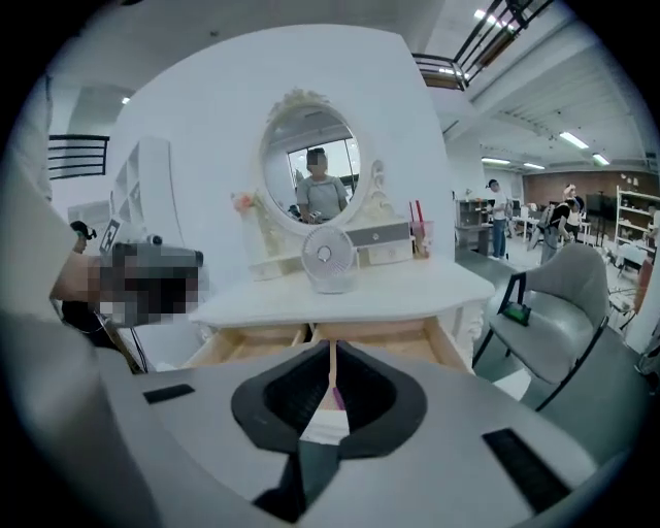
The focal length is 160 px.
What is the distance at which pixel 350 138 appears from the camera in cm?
58.0

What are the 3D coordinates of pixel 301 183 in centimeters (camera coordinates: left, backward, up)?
(14.5, -69.4, 39.8)

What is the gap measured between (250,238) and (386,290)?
61.5cm

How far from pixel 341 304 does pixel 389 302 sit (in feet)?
0.377

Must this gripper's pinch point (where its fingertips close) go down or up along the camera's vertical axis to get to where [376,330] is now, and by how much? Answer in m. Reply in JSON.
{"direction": "down", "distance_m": 0.133}

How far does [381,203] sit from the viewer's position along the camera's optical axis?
630mm

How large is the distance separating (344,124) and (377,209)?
1.379ft

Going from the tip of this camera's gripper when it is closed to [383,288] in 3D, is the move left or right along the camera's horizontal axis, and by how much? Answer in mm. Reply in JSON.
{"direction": "right", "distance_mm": 151}

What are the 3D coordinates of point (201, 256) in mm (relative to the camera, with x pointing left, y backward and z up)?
(168, -167, 12)

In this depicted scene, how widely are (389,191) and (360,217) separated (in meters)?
0.169

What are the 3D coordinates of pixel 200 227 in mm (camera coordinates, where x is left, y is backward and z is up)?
(844, -816, 244)

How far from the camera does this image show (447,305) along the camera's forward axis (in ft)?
0.960

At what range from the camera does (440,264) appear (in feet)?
1.586

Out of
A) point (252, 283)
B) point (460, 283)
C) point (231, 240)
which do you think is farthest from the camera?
point (231, 240)

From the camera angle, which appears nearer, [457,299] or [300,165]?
[457,299]

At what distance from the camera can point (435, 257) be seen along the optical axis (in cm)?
55.0

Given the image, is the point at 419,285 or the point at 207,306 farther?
the point at 207,306

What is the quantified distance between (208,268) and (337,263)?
3.243ft

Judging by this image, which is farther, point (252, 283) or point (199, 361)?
point (252, 283)

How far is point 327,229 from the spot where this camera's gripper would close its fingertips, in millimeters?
338

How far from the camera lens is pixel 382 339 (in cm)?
40.6

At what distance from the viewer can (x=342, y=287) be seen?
0.424 meters

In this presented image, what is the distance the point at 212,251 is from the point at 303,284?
0.736m

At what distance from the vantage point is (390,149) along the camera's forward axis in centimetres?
55.4

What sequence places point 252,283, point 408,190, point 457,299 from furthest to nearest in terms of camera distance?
point 252,283
point 408,190
point 457,299

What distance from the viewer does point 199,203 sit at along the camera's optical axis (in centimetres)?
76.7

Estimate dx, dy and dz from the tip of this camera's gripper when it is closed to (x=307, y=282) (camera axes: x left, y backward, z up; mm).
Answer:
(81, -463, -9)
